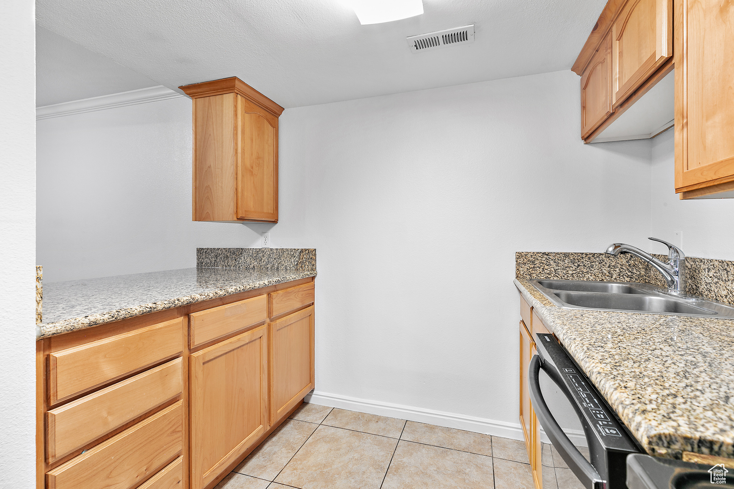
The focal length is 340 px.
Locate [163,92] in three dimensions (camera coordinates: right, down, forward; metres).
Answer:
(-1.52, -1.14, 2.53)

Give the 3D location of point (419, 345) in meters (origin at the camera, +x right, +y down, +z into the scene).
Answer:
(0.35, 0.67, 2.24)

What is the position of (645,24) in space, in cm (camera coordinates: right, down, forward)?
(94, -74, 114)

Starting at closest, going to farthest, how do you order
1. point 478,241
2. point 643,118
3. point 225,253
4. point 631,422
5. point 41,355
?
point 631,422 → point 41,355 → point 643,118 → point 478,241 → point 225,253

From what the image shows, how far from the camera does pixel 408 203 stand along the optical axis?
2.25 m

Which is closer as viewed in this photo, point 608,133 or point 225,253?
point 608,133

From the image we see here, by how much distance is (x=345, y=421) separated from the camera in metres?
2.21

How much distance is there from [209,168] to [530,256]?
2.05 metres

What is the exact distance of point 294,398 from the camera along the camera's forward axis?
2.18 m

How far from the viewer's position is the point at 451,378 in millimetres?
2172

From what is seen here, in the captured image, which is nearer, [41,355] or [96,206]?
[41,355]

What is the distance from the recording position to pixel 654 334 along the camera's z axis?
2.87 ft

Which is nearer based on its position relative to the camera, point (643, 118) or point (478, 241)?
point (643, 118)

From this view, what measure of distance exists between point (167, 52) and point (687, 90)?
217 cm

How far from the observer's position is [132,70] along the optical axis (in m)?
2.20

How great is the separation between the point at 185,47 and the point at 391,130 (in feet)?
4.10

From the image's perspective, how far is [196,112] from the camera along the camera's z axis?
2.16 m

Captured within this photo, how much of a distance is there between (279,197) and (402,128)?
1.02m

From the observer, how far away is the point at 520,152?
204 cm

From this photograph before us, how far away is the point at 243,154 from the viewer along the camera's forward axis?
2.13 m

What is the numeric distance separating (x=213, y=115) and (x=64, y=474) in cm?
188

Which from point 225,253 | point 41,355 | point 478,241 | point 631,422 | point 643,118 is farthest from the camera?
point 225,253

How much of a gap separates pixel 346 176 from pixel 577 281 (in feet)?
5.16
